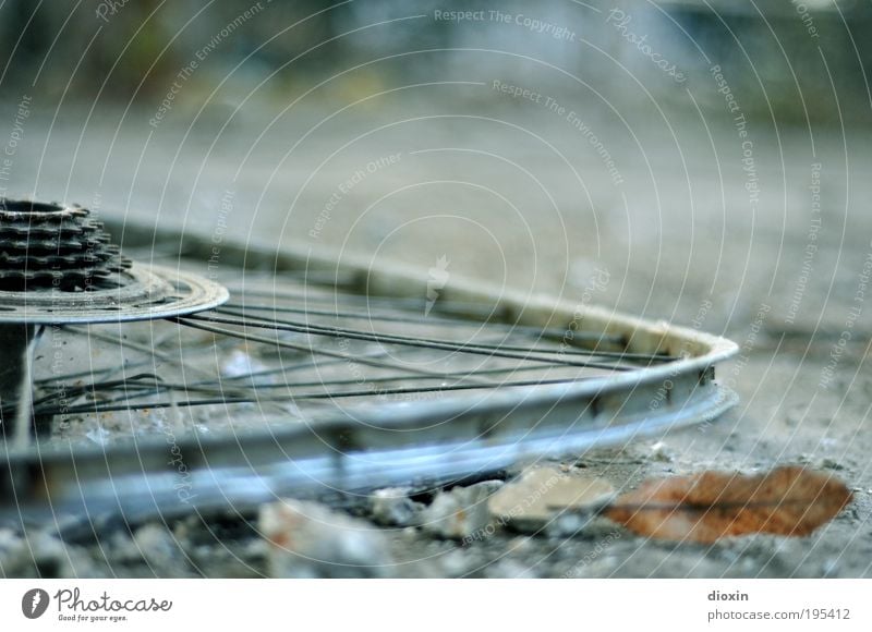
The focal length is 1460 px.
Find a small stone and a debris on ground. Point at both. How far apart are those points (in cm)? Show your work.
Small stone: at (321, 543), depth ≈ 45.9 cm
Debris on ground: at (731, 506), depth ≈ 48.5 cm
Offset in the image plane ≈ 13.5 cm
Depth offset = 48.5 - 45.9 = 2.6 cm
Straight-line distance = √(offset in the image plane² + depth offset²) = √(13.5² + 2.6²) = 13.7 cm
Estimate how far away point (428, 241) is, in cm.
69.4
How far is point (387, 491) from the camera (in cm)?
45.6
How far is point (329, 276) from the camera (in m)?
0.625
